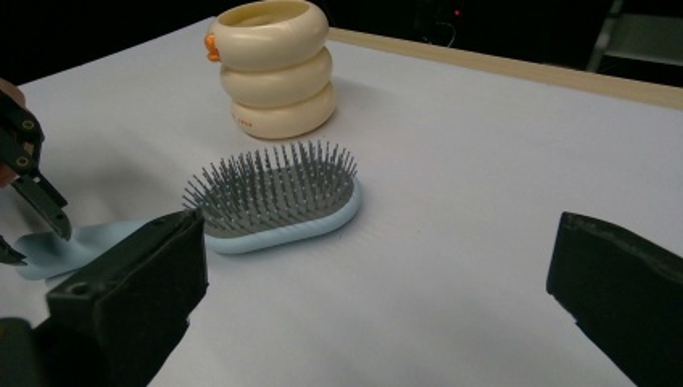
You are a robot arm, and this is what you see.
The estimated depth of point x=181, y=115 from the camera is 38.6 cm.
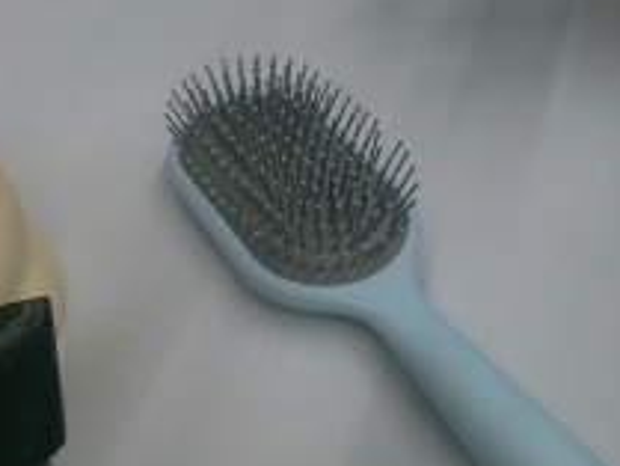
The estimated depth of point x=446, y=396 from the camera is 19.3 cm.
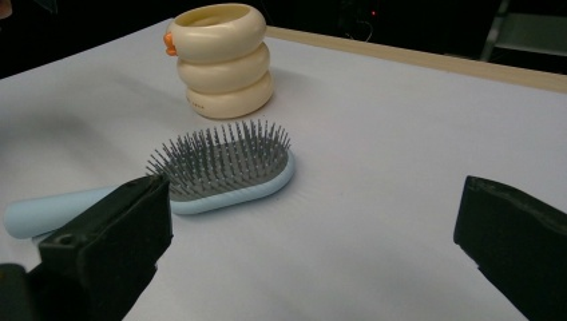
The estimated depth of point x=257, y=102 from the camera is 32.2 cm.
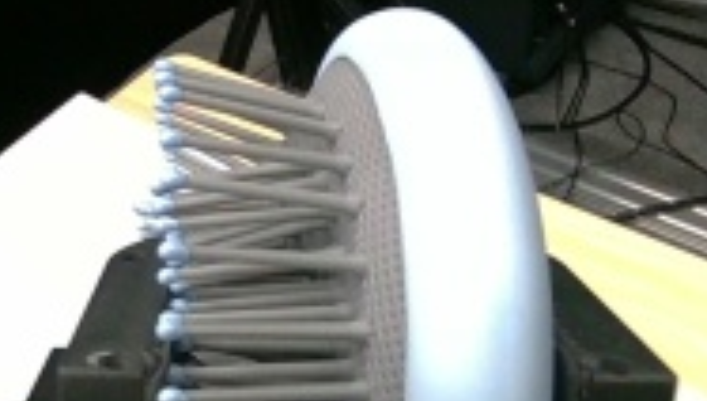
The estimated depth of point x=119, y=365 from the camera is 7.1 cm.
